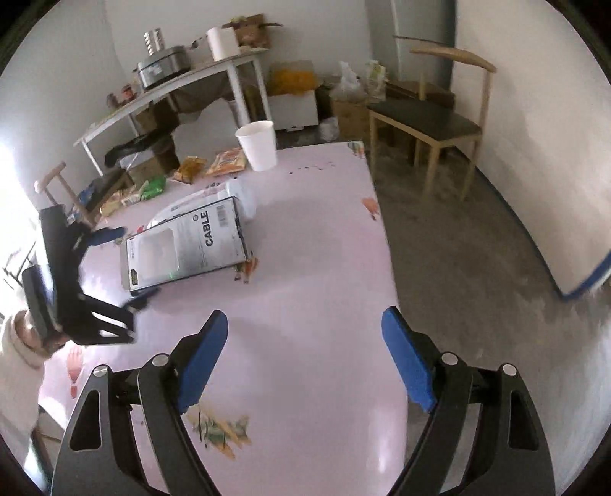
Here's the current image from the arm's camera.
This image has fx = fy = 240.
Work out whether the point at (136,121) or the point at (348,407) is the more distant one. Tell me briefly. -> Looks like the point at (136,121).
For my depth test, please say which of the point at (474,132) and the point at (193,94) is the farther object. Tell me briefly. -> The point at (193,94), by depth.
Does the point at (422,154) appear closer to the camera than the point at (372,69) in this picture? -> Yes.
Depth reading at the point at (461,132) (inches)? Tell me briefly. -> Approximately 23.9 inches.
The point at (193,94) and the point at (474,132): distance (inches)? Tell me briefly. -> About 85.6 inches.
